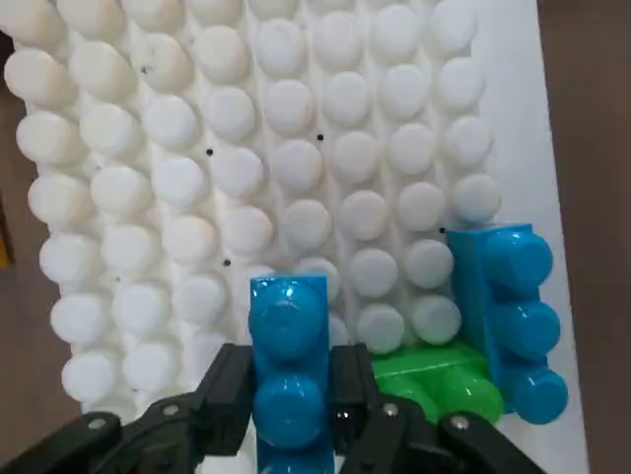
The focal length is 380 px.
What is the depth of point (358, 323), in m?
0.209
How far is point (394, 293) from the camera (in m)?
0.213
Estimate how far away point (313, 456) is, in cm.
12.7
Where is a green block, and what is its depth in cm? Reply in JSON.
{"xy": [434, 374], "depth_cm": 18.7}
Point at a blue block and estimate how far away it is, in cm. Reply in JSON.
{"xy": [288, 370], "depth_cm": 12.6}
